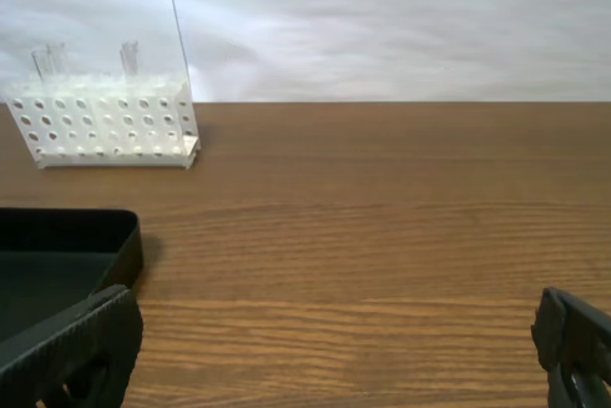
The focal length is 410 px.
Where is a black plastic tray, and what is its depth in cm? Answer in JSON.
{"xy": [29, 258], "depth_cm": 34.1}
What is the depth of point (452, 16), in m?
0.555
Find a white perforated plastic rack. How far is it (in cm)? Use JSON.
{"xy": [95, 120], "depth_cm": 43.3}
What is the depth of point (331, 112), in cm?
58.8
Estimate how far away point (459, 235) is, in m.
0.374
